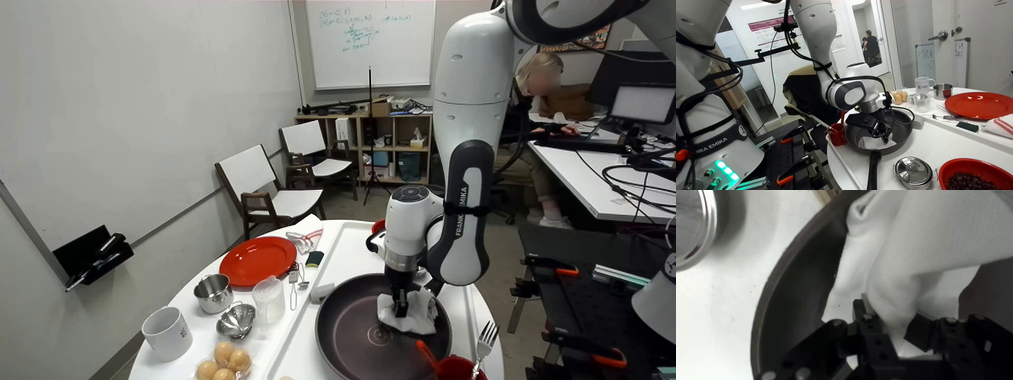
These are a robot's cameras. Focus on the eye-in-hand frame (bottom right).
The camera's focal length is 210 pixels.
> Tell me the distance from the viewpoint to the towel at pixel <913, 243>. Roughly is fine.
12 cm.
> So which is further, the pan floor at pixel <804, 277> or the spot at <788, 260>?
The pan floor at pixel <804, 277>.
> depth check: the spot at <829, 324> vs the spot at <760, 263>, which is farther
The spot at <760, 263>.
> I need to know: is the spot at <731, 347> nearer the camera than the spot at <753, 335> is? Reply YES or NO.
NO.
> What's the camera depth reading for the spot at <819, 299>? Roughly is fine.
19 cm.
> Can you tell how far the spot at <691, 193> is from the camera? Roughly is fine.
15 cm.
